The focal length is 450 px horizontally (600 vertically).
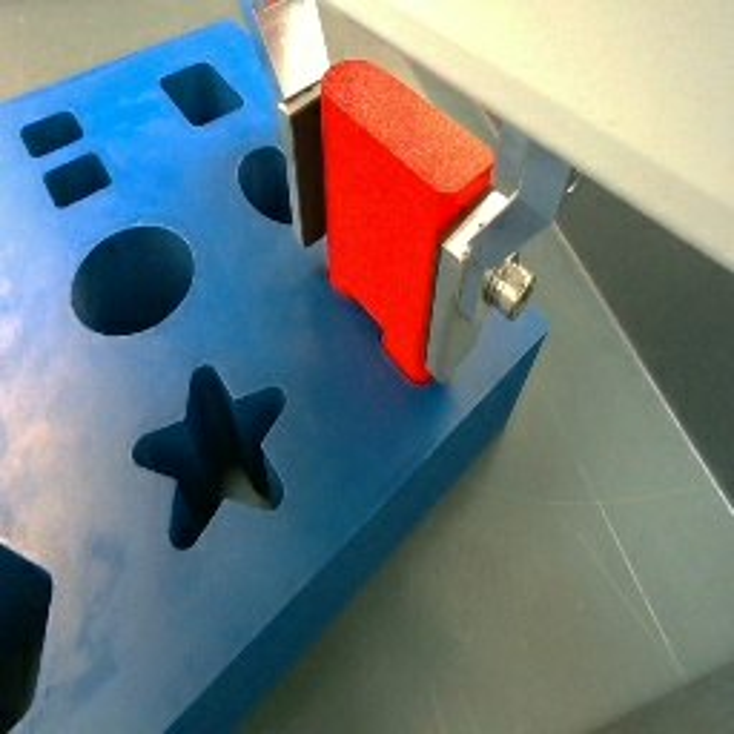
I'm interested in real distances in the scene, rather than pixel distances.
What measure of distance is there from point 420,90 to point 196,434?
0.874 ft

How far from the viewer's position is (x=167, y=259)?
183mm

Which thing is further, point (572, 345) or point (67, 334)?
point (572, 345)

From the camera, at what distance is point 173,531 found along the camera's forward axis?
12.3 cm

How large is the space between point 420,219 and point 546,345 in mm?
138

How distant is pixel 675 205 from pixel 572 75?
0.067 ft

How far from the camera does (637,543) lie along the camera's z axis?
177 millimetres

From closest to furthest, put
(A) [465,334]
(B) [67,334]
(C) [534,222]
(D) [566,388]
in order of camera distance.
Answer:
(C) [534,222] → (A) [465,334] → (B) [67,334] → (D) [566,388]

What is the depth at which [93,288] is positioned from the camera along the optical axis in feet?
0.565

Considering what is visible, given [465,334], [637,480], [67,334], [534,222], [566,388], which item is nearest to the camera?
[534,222]

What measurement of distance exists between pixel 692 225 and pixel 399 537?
12.3 cm

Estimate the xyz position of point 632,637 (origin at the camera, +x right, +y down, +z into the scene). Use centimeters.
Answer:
(9.9, 7.4, 16.1)

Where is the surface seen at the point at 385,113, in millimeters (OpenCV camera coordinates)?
(7, -50, 118)

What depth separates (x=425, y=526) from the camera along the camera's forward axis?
6.97 inches

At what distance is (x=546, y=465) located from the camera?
0.192 metres

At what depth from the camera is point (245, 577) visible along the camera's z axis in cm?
11.6

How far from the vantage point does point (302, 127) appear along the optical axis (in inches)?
5.22

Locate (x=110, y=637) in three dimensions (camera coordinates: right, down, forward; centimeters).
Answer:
(-6.0, 4.9, 10.7)

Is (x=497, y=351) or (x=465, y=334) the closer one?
(x=465, y=334)

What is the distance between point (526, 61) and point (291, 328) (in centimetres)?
10.0

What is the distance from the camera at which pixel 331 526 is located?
4.79 inches

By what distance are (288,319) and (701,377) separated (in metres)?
0.181
